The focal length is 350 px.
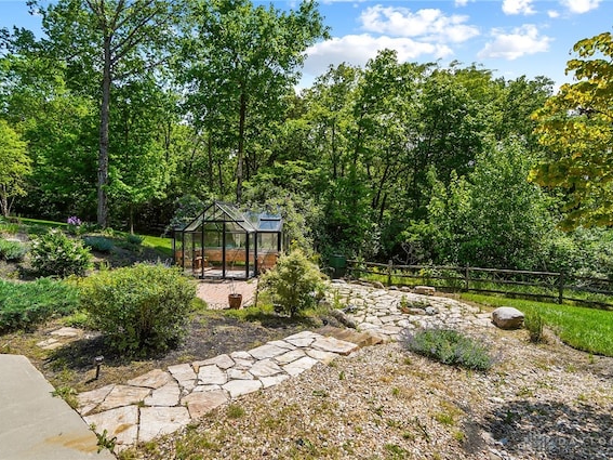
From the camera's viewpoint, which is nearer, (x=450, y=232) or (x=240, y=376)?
(x=240, y=376)

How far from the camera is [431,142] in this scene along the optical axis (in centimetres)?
1854

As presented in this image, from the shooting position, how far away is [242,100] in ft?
50.3

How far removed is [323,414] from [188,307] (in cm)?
251

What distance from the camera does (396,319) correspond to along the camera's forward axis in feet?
25.0

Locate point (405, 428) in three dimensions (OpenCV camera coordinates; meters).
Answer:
(0.95, 1.90, 3.38)

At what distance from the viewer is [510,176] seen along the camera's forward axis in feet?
40.1

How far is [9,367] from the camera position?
386 centimetres

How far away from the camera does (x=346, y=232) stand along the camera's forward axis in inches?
630

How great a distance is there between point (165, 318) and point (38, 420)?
1.82 metres

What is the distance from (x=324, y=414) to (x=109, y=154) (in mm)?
16677

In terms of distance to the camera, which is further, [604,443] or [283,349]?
[283,349]

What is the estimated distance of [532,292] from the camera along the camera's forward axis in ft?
34.2

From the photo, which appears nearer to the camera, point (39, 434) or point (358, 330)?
point (39, 434)

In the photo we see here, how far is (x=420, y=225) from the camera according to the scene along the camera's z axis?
1487cm

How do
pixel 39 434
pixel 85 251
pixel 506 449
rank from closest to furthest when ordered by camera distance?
pixel 39 434, pixel 506 449, pixel 85 251

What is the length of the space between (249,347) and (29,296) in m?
3.71

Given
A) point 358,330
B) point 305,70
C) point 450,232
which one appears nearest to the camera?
point 358,330

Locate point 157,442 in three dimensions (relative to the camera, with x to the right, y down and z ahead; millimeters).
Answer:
(-1247, 1768, 2861)

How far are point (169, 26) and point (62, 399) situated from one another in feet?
54.7

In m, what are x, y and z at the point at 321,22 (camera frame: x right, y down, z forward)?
(0.68, -9.43, 15.80)

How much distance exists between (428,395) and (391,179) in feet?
56.9

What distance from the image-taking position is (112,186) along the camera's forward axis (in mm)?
15143
